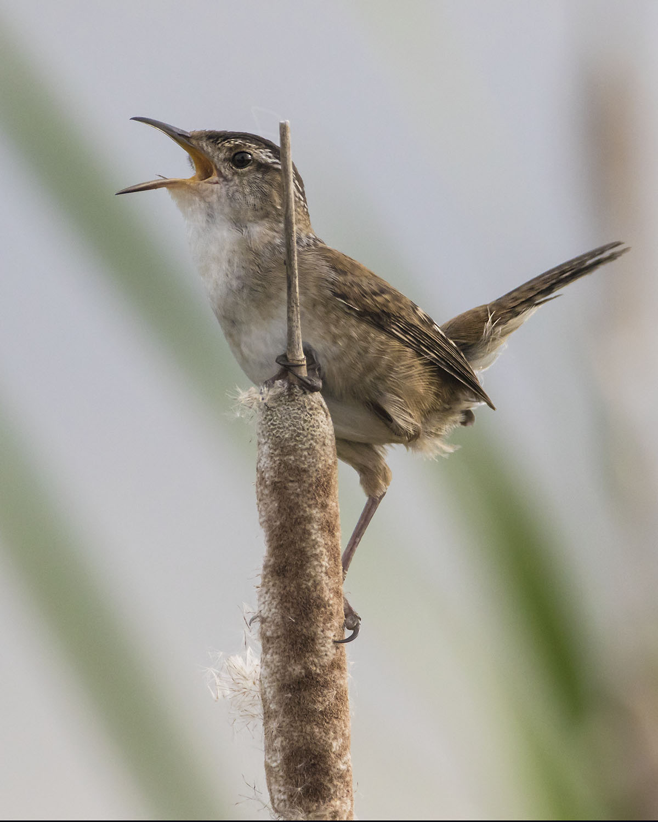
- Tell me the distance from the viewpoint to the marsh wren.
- roughly 21.6 cm
